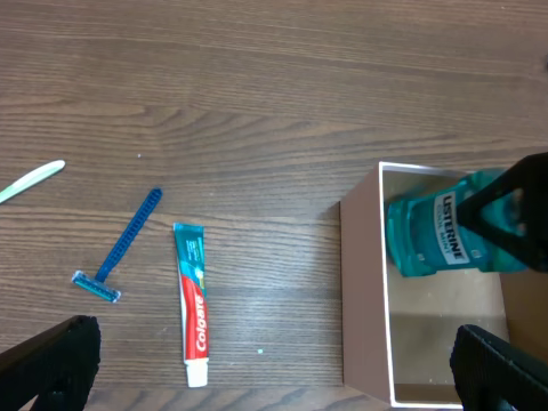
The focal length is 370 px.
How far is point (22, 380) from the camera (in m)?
0.07
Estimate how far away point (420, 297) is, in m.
0.38
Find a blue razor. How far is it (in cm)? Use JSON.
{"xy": [94, 284], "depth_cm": 33.4}
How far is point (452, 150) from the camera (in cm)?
45.0
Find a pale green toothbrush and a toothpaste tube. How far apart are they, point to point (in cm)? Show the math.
Pale green toothbrush: pixel (48, 170), depth ≈ 36.3 cm
Toothpaste tube: pixel (187, 233), depth ≈ 35.4 cm
Gap in the image plane ≈ 15.3 cm
Depth gap = 36.3 - 35.4 = 0.9 cm
Straight-line distance = √(gap in the image plane² + depth gap²) = √(15.3² + 0.9²) = 15.3 cm
